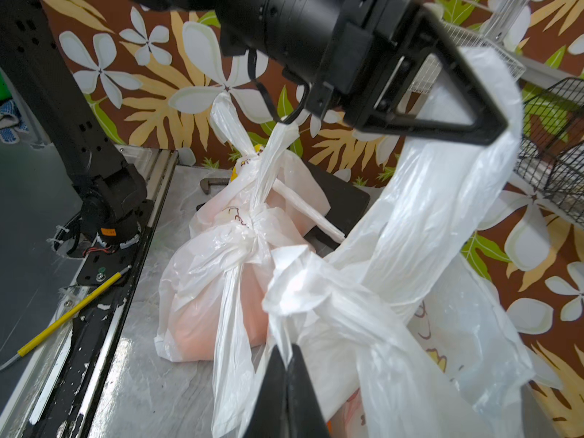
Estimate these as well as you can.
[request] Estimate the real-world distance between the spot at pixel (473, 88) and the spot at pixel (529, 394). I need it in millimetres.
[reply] 588 mm.
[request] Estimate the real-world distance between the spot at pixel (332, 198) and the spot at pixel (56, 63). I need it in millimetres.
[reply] 515 mm.
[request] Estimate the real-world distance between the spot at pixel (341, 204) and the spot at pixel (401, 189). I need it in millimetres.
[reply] 439 mm.
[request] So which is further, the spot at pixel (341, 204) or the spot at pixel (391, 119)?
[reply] The spot at pixel (341, 204).
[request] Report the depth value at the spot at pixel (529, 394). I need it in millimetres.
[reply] 461 mm.
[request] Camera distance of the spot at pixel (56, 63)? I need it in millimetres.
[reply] 283 mm.
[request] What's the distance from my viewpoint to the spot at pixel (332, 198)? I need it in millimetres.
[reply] 606 mm.
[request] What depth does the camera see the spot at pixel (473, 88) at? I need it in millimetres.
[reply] 142 mm.
